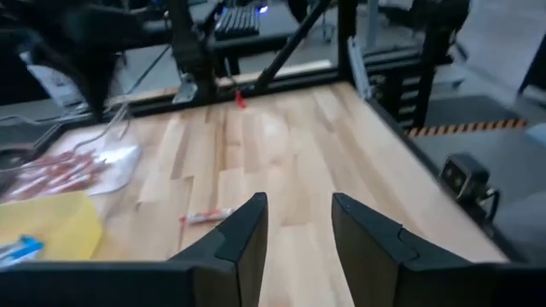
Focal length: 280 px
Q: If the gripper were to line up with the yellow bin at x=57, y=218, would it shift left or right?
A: left
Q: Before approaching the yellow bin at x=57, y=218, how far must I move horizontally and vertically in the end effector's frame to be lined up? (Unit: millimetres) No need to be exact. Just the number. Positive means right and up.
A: -320, -161
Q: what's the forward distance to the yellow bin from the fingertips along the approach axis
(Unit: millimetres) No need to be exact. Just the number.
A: 237
